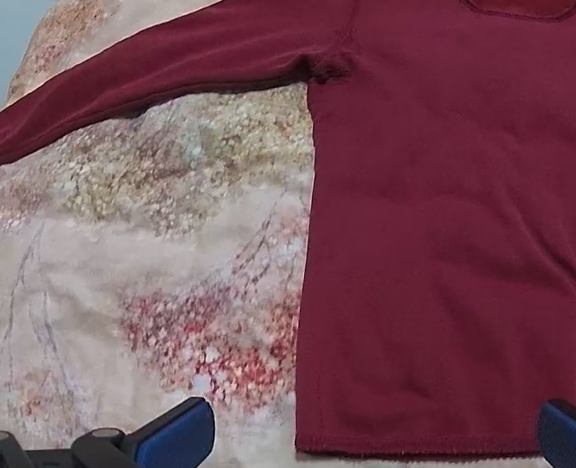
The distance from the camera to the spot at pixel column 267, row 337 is 37.5 cm.
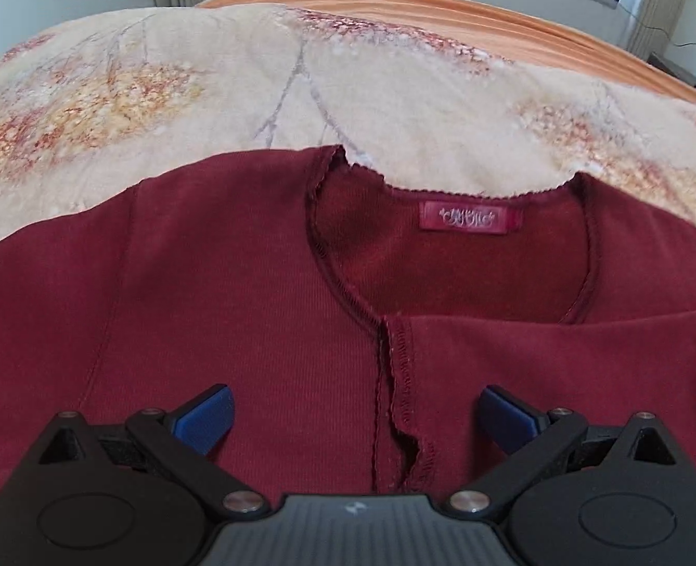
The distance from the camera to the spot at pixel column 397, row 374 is 15.5 cm.
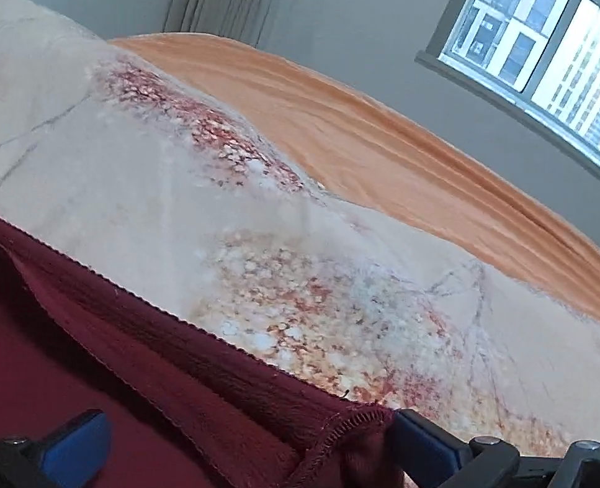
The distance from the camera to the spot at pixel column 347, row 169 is 76.7 cm.
